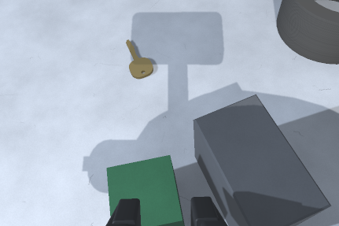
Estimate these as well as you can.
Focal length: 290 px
If I'm the end effector, what's the offset to the roll of tape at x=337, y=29 from my fingertips?
[A] 14.4cm to the left, 10.4cm down, 11.2cm forward [B] 14.4cm to the left, 10.4cm up, 11.2cm forward [C] 14.4cm to the right, 10.4cm up, 11.2cm forward [D] 14.4cm to the right, 10.4cm down, 11.2cm forward
Answer: C
Before grasping the key, what lateral and vertical alignment move is needed?
[A] 2.4cm to the left, 7.6cm down [B] 2.4cm to the left, 7.6cm up [C] 2.4cm to the right, 7.6cm up [D] 2.4cm to the right, 7.6cm down
Answer: B
What is the current distance between the fingertips and the block at x=151, y=193?
[A] 4.0cm [B] 2.2cm
Answer: A
How far past the fingertips, in the pointing direction, is the key?
[A] 8.5cm [B] 4.4cm [C] 16.3cm [D] 31.2cm
Answer: C
